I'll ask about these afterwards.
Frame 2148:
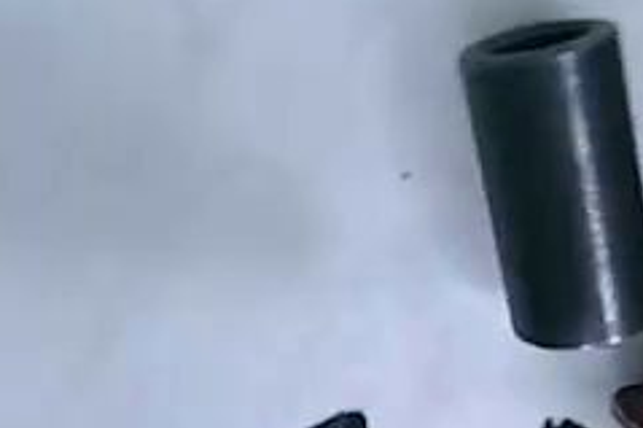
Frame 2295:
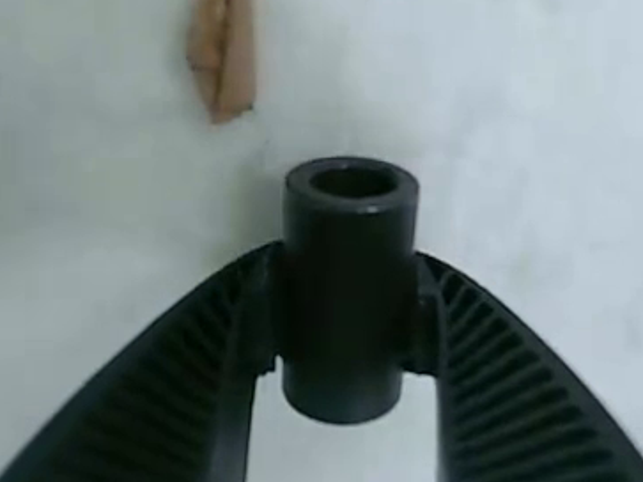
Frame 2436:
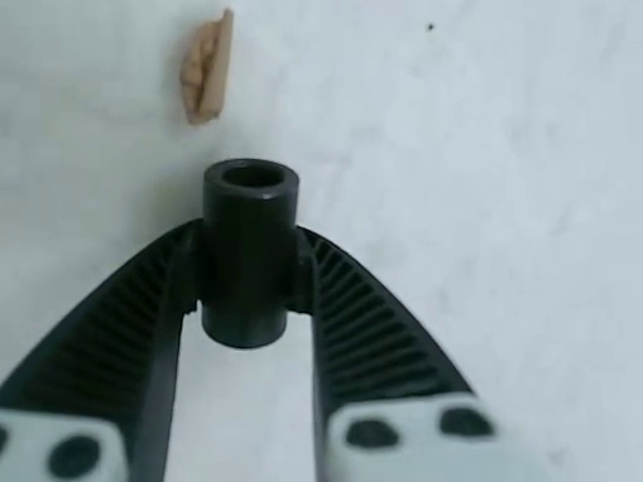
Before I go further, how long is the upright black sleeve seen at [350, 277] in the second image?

1.6 inches

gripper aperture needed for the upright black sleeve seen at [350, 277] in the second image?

0.9 inches

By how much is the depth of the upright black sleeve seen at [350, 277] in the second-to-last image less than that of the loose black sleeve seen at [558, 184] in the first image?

1.0 inches

